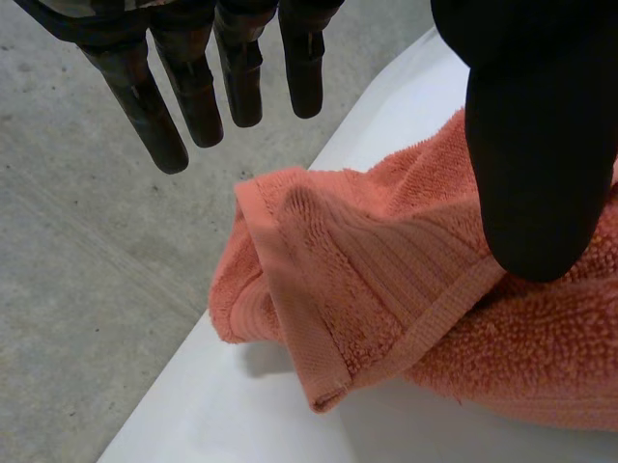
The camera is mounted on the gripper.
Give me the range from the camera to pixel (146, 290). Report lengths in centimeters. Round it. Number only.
46
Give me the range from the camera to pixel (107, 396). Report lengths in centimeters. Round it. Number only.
41
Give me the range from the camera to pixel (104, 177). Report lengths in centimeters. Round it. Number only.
47
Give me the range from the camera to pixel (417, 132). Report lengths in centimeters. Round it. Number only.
33
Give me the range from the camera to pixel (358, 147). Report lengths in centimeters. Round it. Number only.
47
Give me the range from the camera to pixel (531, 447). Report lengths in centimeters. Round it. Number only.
10
